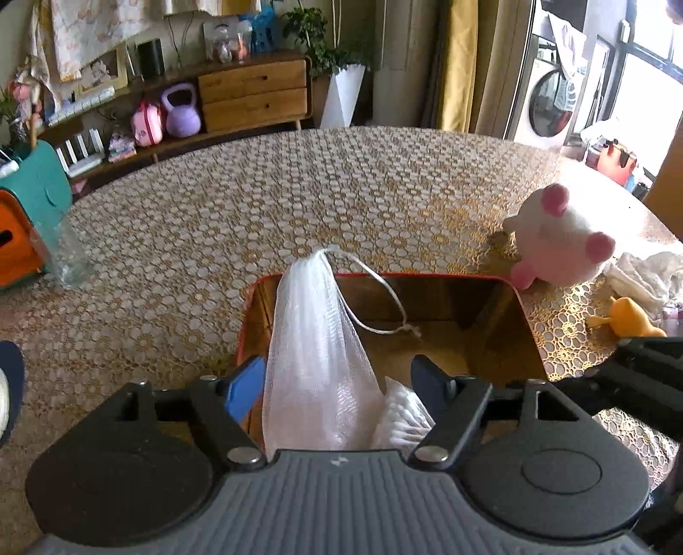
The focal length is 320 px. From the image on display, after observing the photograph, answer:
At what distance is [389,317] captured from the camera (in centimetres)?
24.1

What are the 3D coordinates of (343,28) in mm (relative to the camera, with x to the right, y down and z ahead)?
(28, -1317, 1260)

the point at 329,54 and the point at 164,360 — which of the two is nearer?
the point at 164,360

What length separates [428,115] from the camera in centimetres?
148.2

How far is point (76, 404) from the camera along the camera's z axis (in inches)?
7.55

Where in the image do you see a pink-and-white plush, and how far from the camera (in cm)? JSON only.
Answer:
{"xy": [555, 243], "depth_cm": 24.9}

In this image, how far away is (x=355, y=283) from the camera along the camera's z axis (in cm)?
21.2

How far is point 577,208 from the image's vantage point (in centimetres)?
24.0

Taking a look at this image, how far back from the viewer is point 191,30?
1.13m

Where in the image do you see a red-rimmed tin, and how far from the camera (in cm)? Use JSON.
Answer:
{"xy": [427, 277], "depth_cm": 20.8}

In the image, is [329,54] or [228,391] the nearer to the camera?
[228,391]

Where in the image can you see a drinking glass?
[71, 256]

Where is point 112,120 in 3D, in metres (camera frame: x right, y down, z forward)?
(-1.151, -0.837, 1.170)

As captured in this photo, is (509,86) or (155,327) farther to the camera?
(509,86)

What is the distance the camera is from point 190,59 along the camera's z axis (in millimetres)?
1241

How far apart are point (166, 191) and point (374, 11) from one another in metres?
1.58

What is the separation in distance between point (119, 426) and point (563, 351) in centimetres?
31.9

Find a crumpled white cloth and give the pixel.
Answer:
[645,273]

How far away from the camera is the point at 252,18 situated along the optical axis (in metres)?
1.14

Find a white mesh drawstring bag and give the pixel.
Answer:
(316,342)

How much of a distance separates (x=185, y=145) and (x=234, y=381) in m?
1.66

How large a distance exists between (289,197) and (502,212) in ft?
0.91

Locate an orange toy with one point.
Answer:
(632, 318)
